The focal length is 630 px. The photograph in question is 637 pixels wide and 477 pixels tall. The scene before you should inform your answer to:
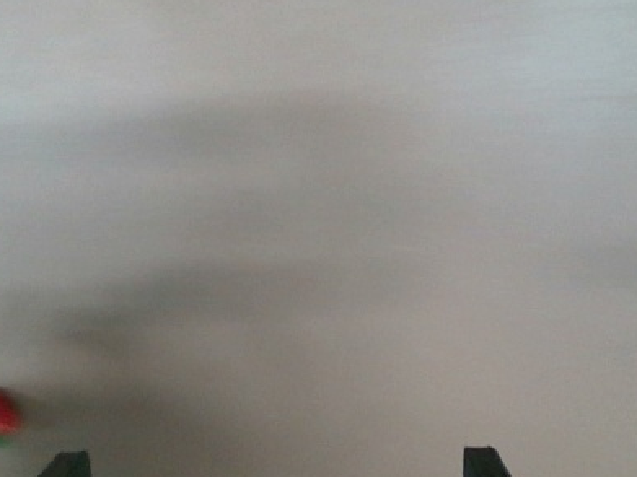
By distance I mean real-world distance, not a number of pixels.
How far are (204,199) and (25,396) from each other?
0.658 feet

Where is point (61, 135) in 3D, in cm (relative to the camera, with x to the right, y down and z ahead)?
(-16.5, -6.6, 40.1)

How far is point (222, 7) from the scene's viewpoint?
370mm

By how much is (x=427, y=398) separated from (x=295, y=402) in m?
0.087

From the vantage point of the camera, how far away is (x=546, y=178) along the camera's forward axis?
1.213ft

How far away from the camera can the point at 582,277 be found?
1.249 ft

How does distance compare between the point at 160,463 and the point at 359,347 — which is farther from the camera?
the point at 160,463

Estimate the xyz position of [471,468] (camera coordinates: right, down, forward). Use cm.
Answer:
(3.4, 5.0, 13.9)

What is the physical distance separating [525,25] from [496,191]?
0.314 feet

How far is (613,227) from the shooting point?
372mm

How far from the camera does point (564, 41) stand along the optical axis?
351 mm

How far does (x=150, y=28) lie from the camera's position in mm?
378

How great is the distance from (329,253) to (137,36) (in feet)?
0.581

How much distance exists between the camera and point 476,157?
372mm

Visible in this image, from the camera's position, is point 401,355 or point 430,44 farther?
point 401,355

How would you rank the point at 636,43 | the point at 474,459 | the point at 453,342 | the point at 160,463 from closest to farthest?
the point at 474,459
the point at 636,43
the point at 453,342
the point at 160,463

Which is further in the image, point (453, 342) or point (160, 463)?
point (160, 463)

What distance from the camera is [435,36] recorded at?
0.359 m

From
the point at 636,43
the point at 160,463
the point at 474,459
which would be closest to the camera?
the point at 474,459

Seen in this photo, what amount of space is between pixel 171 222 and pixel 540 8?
25.4 centimetres

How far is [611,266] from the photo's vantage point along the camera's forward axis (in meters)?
0.377

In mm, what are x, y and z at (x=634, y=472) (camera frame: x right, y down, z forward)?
(203, 151, 404)

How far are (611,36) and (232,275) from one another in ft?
0.871
